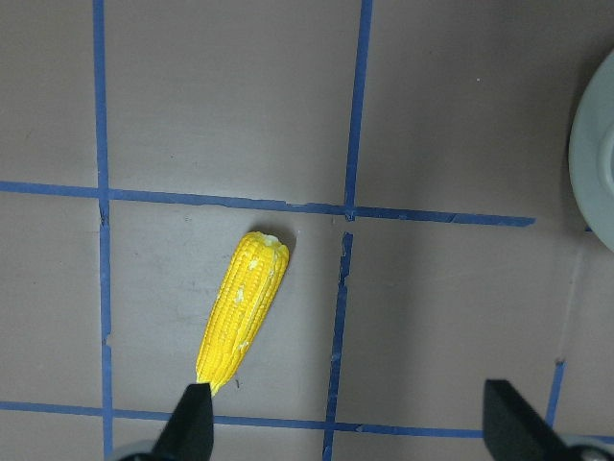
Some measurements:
Is the gripper currently to the right of the corn at pixel x=259, y=263, so that it must move left? yes
distance camera the corn at pixel x=259, y=263 39.9 cm
In the end effector frame, what up/down move lines me up with the corn at pixel x=259, y=263? up by 0.2 cm
